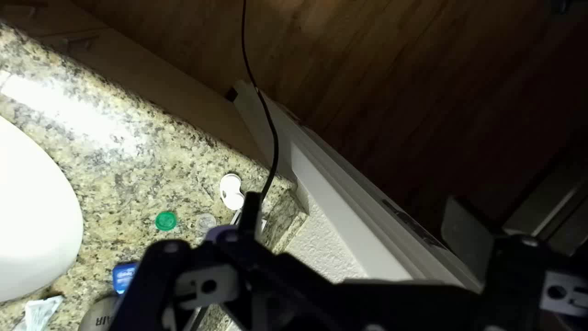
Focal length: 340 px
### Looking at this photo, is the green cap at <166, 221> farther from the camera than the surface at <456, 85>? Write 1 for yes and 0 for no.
0

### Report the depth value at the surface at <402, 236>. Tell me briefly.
Along the camera's viewing axis, the surface at <402, 236> is 36.8 centimeters out.

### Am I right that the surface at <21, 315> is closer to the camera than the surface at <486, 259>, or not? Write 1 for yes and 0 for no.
0

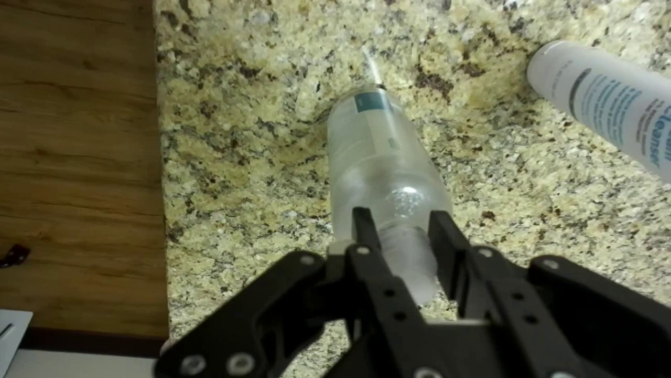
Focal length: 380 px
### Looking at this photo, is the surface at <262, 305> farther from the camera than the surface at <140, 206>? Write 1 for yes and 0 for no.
0

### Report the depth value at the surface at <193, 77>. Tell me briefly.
Along the camera's viewing axis, the surface at <193, 77> is 26.3 centimeters out.

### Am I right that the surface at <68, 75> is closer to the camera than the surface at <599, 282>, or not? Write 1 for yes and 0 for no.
0

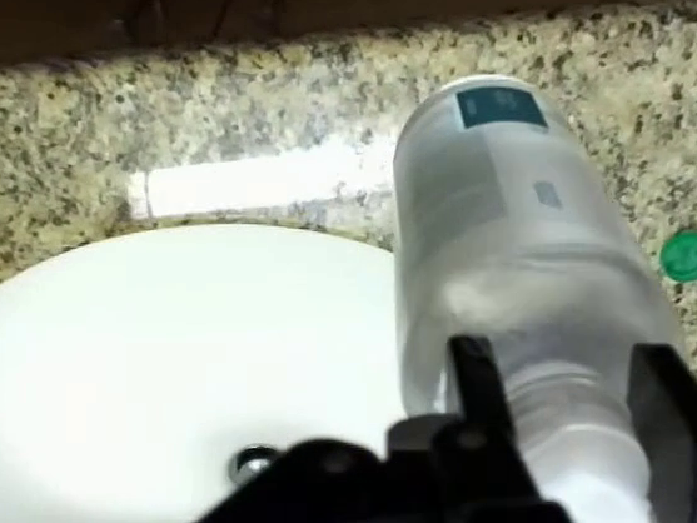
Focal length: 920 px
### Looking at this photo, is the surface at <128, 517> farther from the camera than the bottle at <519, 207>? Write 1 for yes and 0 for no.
1

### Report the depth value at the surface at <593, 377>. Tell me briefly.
Along the camera's viewing axis, the surface at <593, 377> is 16.4 centimeters out.

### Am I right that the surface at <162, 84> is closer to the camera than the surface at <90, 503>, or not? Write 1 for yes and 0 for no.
1

